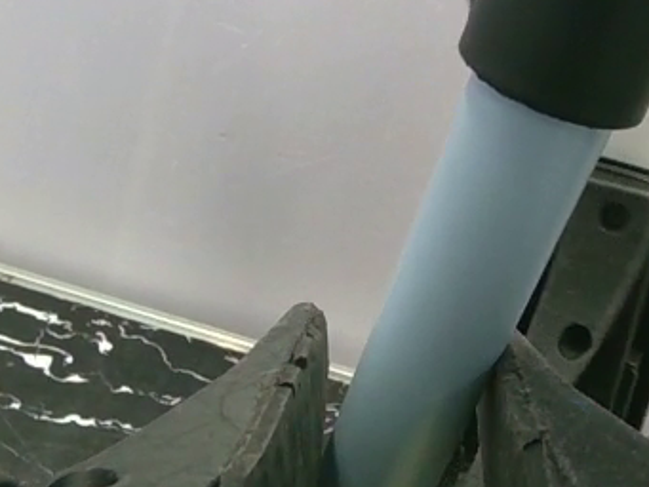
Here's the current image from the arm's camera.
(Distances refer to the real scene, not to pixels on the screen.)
The spot at pixel (x=370, y=113) from the spot at pixel (x=554, y=185), distance? A rough figure will do.
about 51 cm
What's the distance from my viewpoint to the spot at pixel (x=240, y=0)? A rough figure will do.
about 58 cm
In this picture, how far from the camera is the spot at pixel (x=370, y=113)? A rough figure will do.
about 61 cm
Which would the camera see as farther away: the spot at pixel (x=294, y=29) or the spot at pixel (x=554, y=185)?
the spot at pixel (x=294, y=29)
depth from camera for the spot at pixel (x=181, y=75)
A rough figure will do.
about 61 cm
What's the depth to the spot at pixel (x=497, y=4)? A rough figure will do.
about 10 cm
